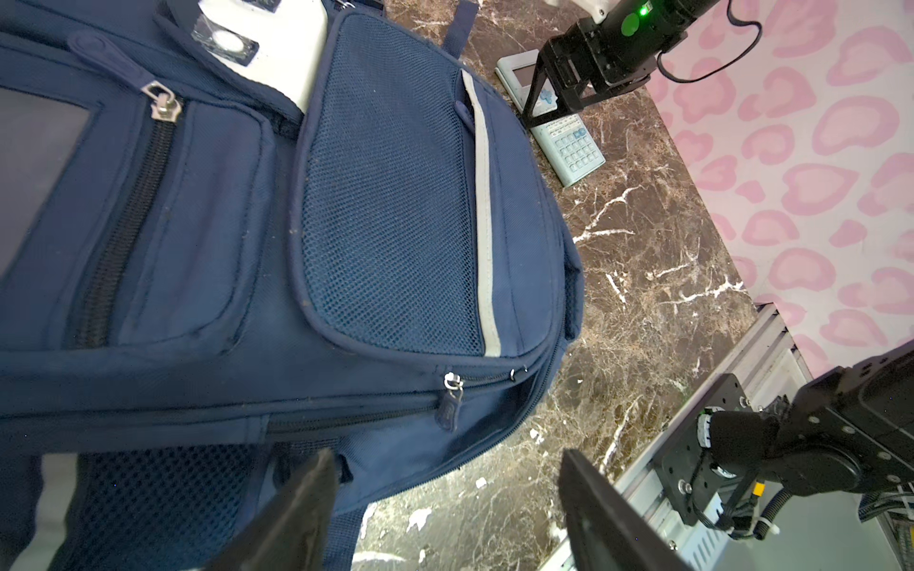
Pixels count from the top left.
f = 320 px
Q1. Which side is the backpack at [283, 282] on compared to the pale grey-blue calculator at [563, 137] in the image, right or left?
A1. left

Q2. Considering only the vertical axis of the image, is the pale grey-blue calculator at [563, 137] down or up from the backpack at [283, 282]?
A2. up

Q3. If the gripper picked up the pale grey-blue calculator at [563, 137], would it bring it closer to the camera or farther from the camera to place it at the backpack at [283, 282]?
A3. closer

